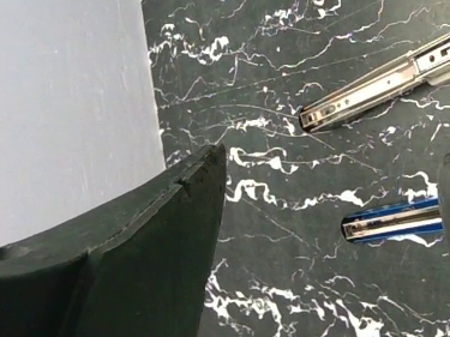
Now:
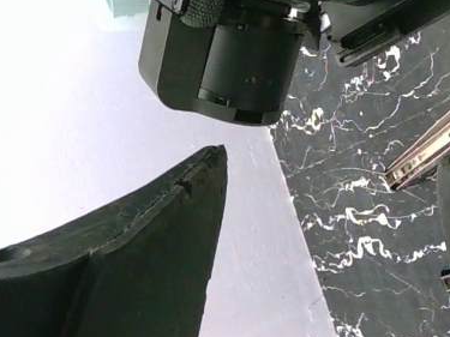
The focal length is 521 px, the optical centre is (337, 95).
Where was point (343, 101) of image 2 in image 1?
[259, 33]
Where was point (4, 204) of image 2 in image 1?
out of view
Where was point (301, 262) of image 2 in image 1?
hidden
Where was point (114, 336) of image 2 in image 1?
on the gripper
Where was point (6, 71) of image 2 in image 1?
out of view
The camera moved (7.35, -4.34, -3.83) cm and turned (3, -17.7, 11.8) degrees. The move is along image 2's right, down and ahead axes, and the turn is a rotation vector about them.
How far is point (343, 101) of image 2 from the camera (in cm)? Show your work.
In image 1: (259, 33)
Lens distortion: small
Corrected for the turn = (259, 33) rotated by (-3, 17.7, -11.8) degrees = (412, 61)
Disparity in x = 412 - 343 = 69 px
Pixels from centre = 412 - 337 = 75 px
Depth = (focal length * move right - pixels from centre * move ahead) / disparity = (521 * 7.35 - 75 * (-3.83)) / 69 = (3829.35 - (-287.25)) / 69 = 4116.6 / 69 = 59.7 cm
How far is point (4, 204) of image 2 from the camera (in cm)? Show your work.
In image 1: out of view, so can't triangulate
Estimated depth ~ 65.9 cm
